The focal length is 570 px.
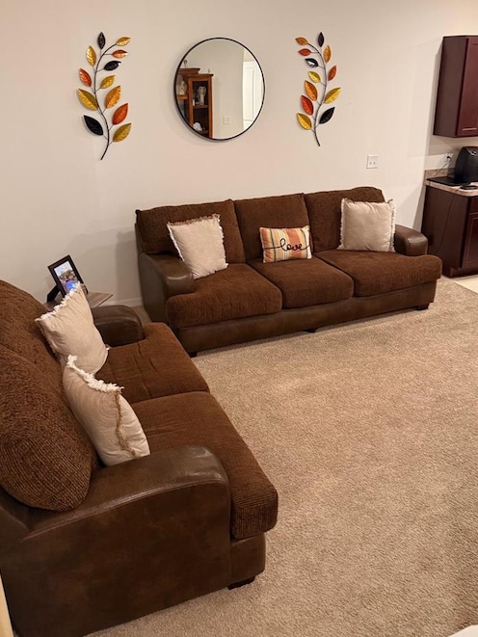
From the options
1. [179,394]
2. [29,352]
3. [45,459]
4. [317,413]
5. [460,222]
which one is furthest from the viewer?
[460,222]

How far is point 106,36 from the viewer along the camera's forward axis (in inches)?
155

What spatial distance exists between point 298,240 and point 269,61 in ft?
4.73

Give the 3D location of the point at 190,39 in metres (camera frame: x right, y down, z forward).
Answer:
(-0.36, -2.08, 4.18)

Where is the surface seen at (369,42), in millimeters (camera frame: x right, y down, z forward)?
(1097, -2317, 4673)

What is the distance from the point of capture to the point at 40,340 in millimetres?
2530

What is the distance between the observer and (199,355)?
157 inches

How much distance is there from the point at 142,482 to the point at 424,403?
2008mm

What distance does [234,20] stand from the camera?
424cm

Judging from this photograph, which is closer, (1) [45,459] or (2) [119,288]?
(1) [45,459]

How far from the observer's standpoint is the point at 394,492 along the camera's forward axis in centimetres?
270

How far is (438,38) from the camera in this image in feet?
16.0

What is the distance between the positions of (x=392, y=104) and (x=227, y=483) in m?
4.11

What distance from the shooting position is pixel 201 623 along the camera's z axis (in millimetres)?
2117

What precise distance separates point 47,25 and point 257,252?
218cm

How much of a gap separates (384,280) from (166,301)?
1.63 metres

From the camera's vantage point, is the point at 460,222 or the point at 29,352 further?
the point at 460,222

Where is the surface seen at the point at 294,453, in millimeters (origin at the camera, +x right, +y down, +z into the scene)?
(285, 690, 2956)

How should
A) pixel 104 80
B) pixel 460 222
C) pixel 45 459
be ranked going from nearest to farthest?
pixel 45 459 → pixel 104 80 → pixel 460 222

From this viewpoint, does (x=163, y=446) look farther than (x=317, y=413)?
No

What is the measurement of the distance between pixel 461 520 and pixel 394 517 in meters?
0.29

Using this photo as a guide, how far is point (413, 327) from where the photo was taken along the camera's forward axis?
430 centimetres

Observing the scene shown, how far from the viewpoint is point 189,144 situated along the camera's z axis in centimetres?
445
